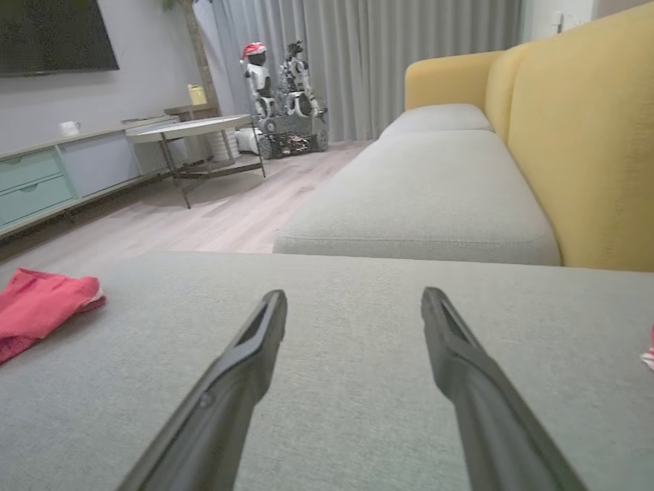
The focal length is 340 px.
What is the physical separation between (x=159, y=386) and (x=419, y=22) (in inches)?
150.10

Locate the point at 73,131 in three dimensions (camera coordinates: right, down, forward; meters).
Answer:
(-1.609, -0.719, 2.253)

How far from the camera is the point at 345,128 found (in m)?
3.872

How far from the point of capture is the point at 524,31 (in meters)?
2.714

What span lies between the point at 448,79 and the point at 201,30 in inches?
97.20

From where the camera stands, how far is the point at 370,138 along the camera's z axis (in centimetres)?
383.5

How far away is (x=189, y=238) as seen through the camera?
1.732 m

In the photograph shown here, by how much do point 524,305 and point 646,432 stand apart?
14.8cm

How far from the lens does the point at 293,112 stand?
11.463ft

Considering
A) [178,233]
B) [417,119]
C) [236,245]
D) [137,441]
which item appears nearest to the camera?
[137,441]

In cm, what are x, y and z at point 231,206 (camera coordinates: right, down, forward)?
(-58.8, -23.9, 215.4)

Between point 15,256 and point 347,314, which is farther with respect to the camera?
point 15,256

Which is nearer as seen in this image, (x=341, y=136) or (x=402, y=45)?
(x=402, y=45)

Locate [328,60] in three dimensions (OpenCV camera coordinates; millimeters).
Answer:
(23, -1922, 3643)

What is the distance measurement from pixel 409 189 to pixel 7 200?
84.10 inches

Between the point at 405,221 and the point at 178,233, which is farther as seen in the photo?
the point at 178,233

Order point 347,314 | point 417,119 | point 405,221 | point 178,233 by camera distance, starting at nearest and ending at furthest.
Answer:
point 347,314 → point 405,221 → point 178,233 → point 417,119

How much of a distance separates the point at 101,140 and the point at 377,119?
2.563 m

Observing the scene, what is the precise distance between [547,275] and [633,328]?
0.112 metres

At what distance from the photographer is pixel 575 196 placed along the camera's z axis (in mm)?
539

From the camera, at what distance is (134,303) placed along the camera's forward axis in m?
0.451

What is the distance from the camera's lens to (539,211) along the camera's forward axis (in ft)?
2.121

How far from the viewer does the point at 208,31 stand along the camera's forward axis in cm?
363.1
